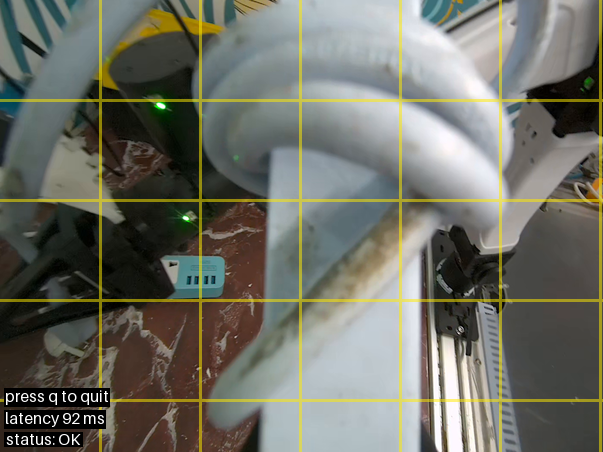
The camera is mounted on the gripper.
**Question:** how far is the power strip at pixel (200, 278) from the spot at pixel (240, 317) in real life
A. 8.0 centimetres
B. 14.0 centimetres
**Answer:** A

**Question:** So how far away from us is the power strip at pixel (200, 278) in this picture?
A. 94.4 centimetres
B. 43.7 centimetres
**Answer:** B

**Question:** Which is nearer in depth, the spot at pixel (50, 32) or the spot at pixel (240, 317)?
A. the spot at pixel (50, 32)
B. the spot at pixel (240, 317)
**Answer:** B

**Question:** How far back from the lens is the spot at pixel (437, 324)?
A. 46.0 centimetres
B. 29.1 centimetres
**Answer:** A

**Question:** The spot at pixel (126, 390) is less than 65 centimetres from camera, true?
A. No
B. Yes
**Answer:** B

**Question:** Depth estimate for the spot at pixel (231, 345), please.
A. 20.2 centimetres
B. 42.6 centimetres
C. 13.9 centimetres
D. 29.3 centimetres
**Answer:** B

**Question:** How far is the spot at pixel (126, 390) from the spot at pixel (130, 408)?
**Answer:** 2.1 centimetres.

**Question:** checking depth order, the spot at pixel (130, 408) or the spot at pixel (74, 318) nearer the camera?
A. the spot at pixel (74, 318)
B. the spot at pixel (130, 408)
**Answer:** A

